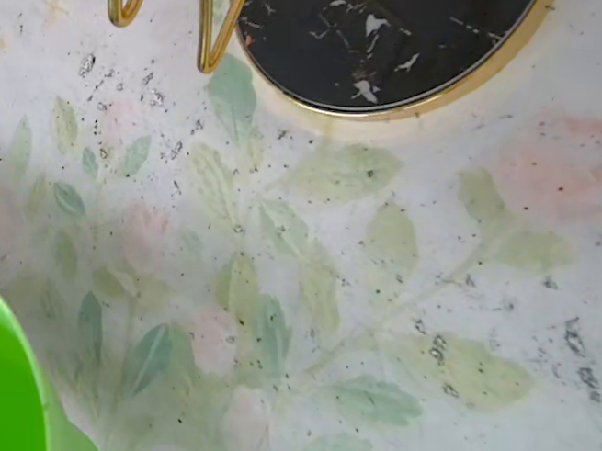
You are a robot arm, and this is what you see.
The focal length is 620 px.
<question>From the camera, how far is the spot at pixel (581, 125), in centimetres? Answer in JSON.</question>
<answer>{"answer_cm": 32.4}</answer>
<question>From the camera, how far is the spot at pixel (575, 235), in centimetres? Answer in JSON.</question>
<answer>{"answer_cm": 32.5}</answer>
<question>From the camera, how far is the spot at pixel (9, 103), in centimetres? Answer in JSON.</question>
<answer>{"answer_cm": 46.0}</answer>
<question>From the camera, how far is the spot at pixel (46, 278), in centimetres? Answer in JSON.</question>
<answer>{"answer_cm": 44.3}</answer>
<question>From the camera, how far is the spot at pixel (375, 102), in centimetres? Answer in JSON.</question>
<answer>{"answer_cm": 33.2}</answer>
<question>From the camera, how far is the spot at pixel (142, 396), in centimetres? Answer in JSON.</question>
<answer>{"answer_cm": 41.0}</answer>
